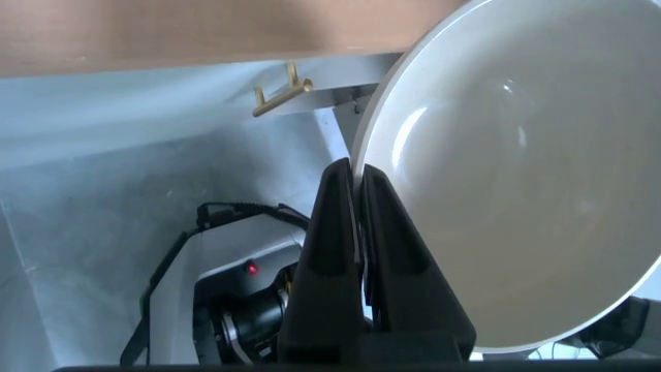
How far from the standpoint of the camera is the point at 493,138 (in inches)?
7.22

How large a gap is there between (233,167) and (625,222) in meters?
0.88

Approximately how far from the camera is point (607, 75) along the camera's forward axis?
15.9cm

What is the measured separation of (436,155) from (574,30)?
0.08 m

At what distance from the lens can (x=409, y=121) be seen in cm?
16.5

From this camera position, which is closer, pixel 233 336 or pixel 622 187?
pixel 622 187

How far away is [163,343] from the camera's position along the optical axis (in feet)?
2.17

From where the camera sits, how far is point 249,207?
824mm

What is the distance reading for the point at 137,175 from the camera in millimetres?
811

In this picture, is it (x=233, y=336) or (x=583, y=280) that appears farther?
(x=233, y=336)

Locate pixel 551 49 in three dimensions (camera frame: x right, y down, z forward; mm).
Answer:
(106, -68, 158)

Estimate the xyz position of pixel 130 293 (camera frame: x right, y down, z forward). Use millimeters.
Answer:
(-485, 254, 822)

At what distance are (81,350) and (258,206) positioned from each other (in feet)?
1.75

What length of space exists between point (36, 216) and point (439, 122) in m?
0.87

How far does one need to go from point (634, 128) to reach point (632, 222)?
48 millimetres

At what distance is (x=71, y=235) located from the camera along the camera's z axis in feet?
2.46

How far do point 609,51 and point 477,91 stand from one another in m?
0.06

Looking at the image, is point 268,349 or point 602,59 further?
point 268,349

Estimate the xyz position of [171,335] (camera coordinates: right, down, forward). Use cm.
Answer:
(-30.9, 28.7, 66.2)

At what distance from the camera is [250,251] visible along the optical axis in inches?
29.36

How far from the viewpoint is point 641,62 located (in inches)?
5.85
